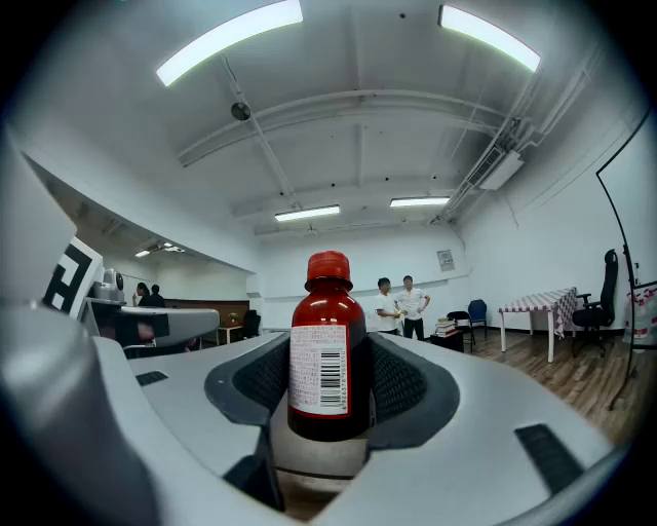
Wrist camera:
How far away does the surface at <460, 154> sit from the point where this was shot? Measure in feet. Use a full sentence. From the viewpoint of this photo, the surface at <460, 154> is 7.3 feet away.
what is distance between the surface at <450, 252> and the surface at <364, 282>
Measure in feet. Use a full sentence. distance from the surface at <450, 252> to the surface at <364, 282> is roughly 9.0 feet
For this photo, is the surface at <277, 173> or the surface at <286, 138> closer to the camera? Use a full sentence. Of the surface at <277, 173> and the surface at <286, 138>, the one in front from the camera's view is the surface at <286, 138>.
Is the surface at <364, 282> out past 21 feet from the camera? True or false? False
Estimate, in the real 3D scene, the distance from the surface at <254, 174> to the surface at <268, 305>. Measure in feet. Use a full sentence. The estimated distance from the surface at <268, 305> to the surface at <254, 174> is 11.3 feet.
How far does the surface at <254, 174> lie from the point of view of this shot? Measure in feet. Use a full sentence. The surface at <254, 174> lies at roughly 8.9 feet from the camera.
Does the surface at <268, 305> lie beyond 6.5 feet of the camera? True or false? True
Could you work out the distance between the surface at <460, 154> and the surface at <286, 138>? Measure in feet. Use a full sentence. The 3D distance between the surface at <460, 154> and the surface at <286, 138> comes to 10.9 feet.
